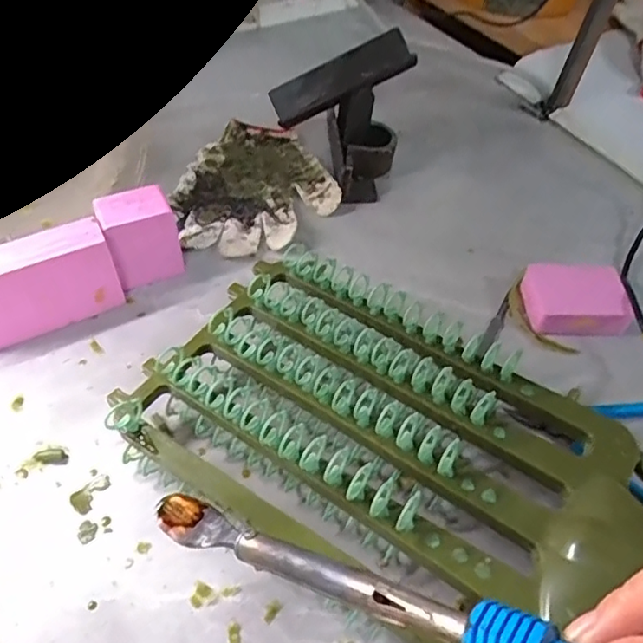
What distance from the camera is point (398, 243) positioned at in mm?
552

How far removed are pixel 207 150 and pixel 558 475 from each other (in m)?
0.442

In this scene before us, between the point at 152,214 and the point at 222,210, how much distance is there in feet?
0.369

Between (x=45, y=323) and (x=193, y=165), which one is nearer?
(x=45, y=323)

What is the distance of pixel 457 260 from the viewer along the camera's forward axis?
21.16 inches

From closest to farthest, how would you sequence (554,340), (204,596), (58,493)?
(204,596)
(58,493)
(554,340)

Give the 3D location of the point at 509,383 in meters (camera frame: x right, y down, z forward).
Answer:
(0.122, 0.040, 0.385)

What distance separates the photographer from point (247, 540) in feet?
0.912

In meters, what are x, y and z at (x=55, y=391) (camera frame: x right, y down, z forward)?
(-0.190, 0.050, 0.421)

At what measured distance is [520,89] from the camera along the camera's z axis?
2.458 feet

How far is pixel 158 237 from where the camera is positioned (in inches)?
18.20

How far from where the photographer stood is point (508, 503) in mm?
329

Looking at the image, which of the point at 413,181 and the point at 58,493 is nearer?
the point at 58,493

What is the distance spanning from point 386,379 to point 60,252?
0.247 metres

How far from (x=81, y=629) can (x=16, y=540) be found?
0.071 m

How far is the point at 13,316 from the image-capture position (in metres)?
0.431

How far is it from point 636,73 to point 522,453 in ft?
2.185

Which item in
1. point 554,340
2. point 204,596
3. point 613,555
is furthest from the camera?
point 554,340

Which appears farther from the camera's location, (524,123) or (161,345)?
(524,123)

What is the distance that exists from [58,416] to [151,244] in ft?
0.479

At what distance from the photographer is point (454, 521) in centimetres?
36.6

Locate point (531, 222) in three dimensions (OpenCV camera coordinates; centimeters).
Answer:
(20.9, -9.9, 58.7)

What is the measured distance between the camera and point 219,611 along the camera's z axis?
1.077 feet
